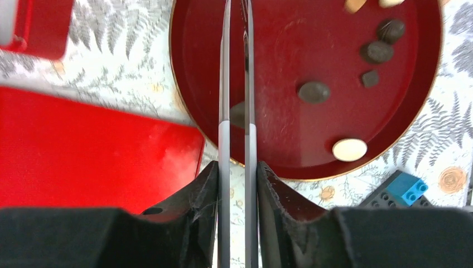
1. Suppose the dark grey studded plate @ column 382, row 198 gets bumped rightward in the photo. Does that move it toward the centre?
no
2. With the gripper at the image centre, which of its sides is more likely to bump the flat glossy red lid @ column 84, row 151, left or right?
left
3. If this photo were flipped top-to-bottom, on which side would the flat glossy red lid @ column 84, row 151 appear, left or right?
left
